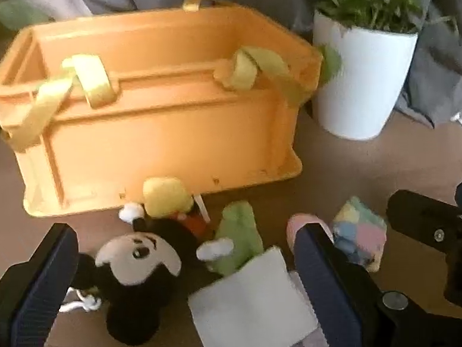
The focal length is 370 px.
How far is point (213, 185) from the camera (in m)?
0.357
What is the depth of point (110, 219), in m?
0.335
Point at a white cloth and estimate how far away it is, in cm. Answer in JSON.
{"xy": [250, 312], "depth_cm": 23.2}
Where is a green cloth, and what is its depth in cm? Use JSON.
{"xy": [238, 240], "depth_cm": 26.8}
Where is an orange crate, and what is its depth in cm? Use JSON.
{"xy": [155, 103], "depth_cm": 29.1}
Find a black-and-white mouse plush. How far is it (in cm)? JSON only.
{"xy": [137, 276], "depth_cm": 23.3}
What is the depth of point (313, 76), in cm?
31.5
